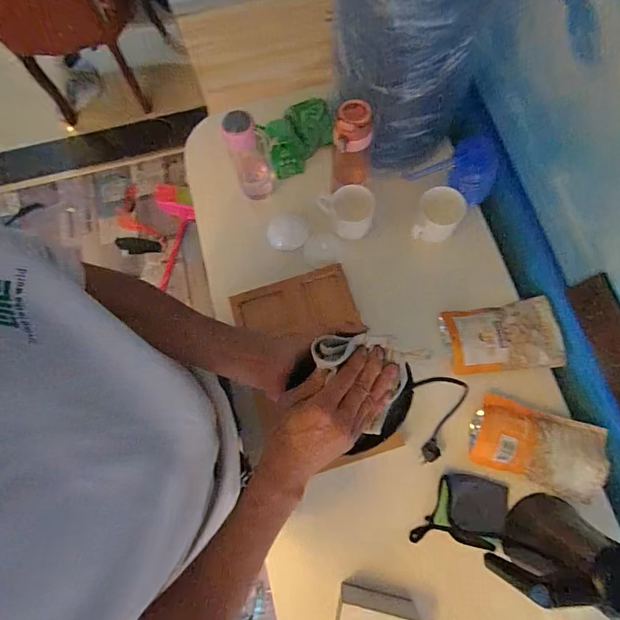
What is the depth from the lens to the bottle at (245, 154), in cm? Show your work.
Opposite edges: (232, 110), (263, 199)
True size across the line of sight ≈ 18.2 cm
Size in the image = sqrt((263 - 232)^2 + (199 - 110)^2) = 94 px
Focal length ≈ 380 px
Depth = focal length * true size / size in the image = 380 * 18.2 / 94 = 73.6 cm
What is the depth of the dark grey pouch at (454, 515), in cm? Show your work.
Opposite edges: (409, 532), (503, 532)
True size across the line of sight ≈ 16.1 cm
Size in the image = 503 - 409 = 94 px
Depth = focal length * true size / size in the image = 380 * 16.1 / 94 = 65.1 cm
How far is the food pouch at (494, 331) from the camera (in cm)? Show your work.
Opposite edges: (448, 350), (560, 331)
True size across the line of sight ≈ 21.4 cm
Size in the image = sqrt((560 - 448)^2 + (350 - 331)^2) = 114 px
Depth = focal length * true size / size in the image = 380 * 21.4 / 114 = 71.3 cm
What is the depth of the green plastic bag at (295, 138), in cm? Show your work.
Opposite edges: (265, 144), (332, 119)
True size across the line of sight ≈ 16.2 cm
Size in the image = sqrt((332 - 265)^2 + (144 - 119)^2) = 72 px
Depth = focal length * true size / size in the image = 380 * 16.2 / 72 = 85.5 cm
